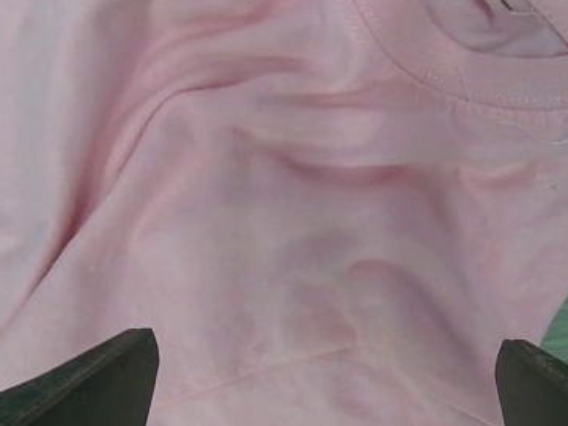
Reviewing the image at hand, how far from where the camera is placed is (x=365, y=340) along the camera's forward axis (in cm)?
21.6

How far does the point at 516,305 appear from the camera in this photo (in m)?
0.204

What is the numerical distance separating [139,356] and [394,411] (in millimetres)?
114

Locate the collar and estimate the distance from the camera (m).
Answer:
[505, 51], 0.200 m

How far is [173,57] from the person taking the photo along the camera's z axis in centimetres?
22.3

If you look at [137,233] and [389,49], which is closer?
[389,49]

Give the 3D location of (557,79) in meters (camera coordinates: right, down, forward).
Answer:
(0.087, -0.043, 0.194)

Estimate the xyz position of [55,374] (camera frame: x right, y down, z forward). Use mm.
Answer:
(-41, 29, 112)

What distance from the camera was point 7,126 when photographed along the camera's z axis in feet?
0.777

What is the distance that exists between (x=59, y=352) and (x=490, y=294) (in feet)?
0.543

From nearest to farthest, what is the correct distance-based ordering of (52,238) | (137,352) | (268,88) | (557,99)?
(137,352) < (557,99) < (268,88) < (52,238)

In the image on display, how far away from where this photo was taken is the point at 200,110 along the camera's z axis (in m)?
0.223

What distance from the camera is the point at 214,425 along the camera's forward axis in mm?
234

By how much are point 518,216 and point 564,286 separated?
2.9 centimetres

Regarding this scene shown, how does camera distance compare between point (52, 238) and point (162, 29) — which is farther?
point (52, 238)

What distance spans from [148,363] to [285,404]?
9.4 cm

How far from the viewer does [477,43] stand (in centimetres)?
20.1

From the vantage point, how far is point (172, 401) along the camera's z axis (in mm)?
237
